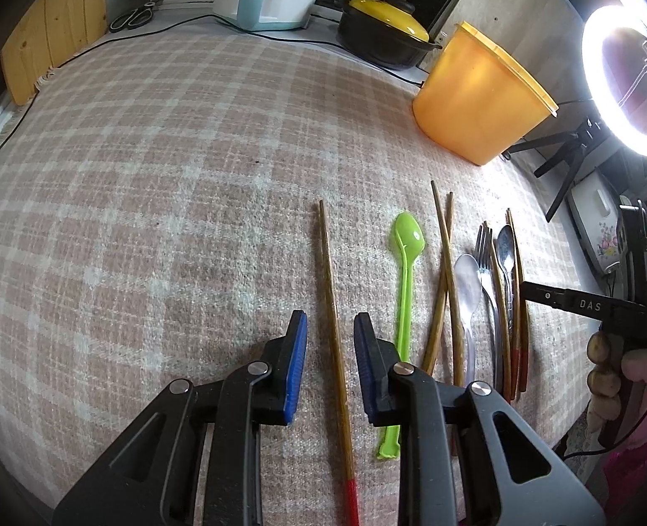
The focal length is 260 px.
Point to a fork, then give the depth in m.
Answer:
(487, 274), 0.204 m

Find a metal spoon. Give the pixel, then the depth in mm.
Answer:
[505, 249], 221 mm

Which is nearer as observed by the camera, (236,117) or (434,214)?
(236,117)

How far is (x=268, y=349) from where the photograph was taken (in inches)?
3.76

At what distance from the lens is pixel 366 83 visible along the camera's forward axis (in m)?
0.268

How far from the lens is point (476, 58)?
0.503 ft

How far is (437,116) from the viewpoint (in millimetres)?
232

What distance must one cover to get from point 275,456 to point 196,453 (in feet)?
0.232

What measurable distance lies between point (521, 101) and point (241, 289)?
12.00 inches

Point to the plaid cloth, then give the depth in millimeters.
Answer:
(159,178), 140 millimeters

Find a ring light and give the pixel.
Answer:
(612,73)

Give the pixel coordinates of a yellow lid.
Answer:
(385, 14)

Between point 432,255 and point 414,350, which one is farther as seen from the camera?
point 432,255

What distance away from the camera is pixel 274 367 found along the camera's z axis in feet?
0.272

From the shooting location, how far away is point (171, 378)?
106mm

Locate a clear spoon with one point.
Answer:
(468, 291)

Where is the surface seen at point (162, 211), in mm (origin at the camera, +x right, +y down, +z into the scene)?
(-99, -31, 134)

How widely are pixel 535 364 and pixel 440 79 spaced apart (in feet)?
1.075

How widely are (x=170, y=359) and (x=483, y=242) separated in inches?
10.14

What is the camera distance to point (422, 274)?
179mm

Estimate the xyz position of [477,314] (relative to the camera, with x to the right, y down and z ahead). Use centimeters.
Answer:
(12.8, 4.4, 18.5)

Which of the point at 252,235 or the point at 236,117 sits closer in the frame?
the point at 252,235

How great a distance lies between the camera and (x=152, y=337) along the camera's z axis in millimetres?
110
